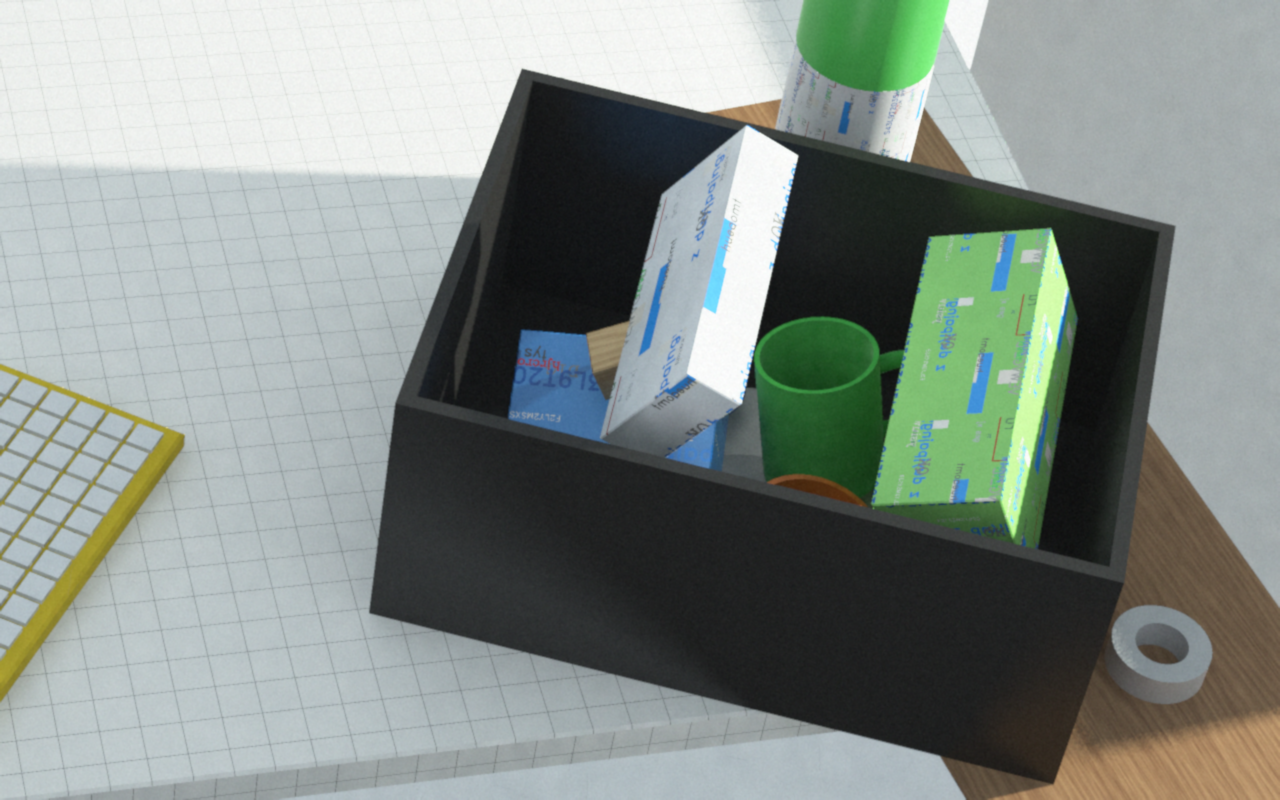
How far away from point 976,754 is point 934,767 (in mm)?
1264

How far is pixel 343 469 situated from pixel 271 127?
1.017 ft

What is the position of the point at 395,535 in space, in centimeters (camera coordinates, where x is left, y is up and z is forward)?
(13.6, -7.5, 193.4)

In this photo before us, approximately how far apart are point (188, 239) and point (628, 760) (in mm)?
1107

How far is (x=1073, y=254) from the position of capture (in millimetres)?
2078

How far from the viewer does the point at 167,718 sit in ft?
6.264

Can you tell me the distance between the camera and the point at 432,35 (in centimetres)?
236.1

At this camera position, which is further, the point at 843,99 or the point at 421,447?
the point at 843,99

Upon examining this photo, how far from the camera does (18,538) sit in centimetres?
196.9

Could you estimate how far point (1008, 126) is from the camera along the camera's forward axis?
3.279 metres

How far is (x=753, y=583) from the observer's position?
190.1 cm

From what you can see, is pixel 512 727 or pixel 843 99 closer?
pixel 512 727

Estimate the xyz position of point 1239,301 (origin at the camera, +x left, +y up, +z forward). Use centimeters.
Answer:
(-49.0, 8.0, 284.3)

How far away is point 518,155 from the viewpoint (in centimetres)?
209.6

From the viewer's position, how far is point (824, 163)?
2.070 m

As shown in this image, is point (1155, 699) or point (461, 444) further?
point (1155, 699)

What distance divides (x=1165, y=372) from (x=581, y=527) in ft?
3.932
